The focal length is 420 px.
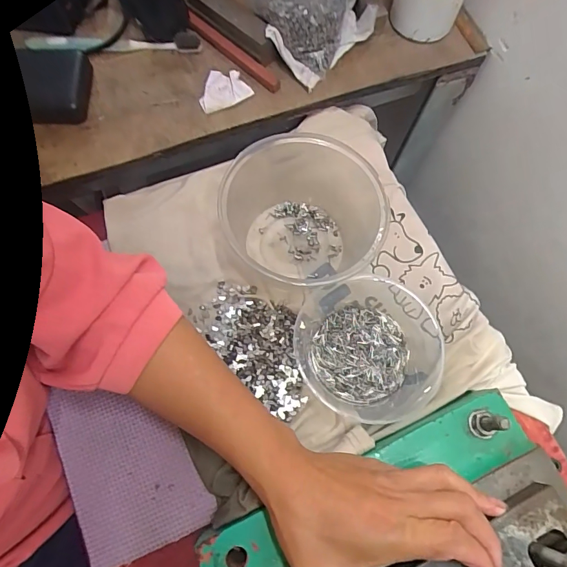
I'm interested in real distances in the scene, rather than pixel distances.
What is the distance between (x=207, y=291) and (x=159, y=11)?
318 millimetres

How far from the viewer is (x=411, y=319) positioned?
404 mm

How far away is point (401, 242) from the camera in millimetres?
433

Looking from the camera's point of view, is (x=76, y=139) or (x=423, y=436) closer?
(x=423, y=436)

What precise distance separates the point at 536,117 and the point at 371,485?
49.4cm

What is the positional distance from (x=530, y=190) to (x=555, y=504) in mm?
457

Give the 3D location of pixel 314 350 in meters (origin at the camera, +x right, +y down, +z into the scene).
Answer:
(0.028, 0.060, 0.370)

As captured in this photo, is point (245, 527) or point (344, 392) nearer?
point (245, 527)

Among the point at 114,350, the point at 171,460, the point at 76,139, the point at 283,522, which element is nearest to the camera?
the point at 283,522

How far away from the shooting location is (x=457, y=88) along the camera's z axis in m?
0.506

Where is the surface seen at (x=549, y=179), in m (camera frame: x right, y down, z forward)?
(0.362, -0.142, 0.569)

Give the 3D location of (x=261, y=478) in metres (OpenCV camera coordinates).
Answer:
(-0.014, 0.124, 0.265)

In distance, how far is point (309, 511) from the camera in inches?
9.80

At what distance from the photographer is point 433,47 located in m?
0.475

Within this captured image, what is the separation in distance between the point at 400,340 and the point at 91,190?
361 mm

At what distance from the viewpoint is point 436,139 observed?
0.592m

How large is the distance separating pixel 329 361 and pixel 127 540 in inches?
8.55

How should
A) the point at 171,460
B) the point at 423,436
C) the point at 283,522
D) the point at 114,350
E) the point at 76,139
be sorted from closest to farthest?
the point at 283,522
the point at 114,350
the point at 423,436
the point at 171,460
the point at 76,139

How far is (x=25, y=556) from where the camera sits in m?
0.389

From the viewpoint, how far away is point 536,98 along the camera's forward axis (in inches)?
19.45

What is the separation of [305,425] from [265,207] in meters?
0.217

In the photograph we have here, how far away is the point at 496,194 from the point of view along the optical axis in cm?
63.0
